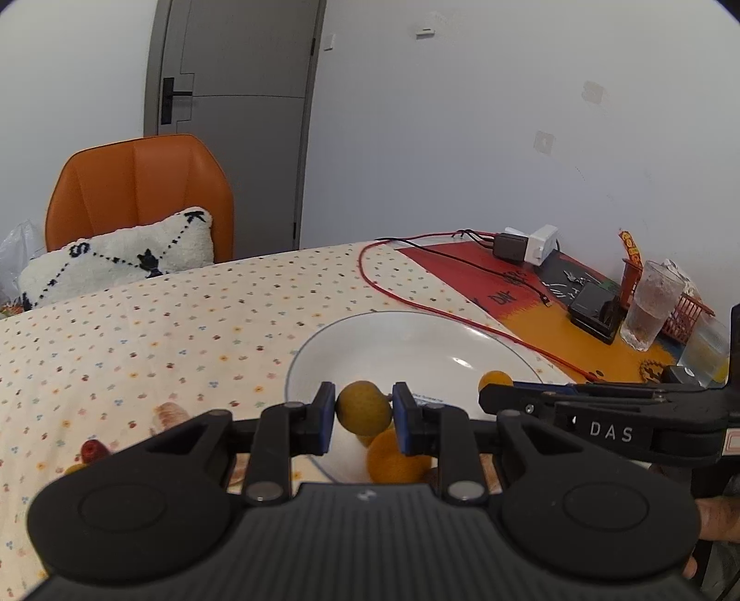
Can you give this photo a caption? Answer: A black gripper holds a small round fruit above a table with a spotted cloth.
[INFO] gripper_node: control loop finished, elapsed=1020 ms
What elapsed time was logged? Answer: The logged elapsed time was 1020 ms.
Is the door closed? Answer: Yes, it looks closed.
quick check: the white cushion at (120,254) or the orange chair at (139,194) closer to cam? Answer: The white cushion
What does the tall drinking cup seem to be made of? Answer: Clear glass or plastic.
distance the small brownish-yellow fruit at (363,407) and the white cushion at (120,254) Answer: 0.701 meters
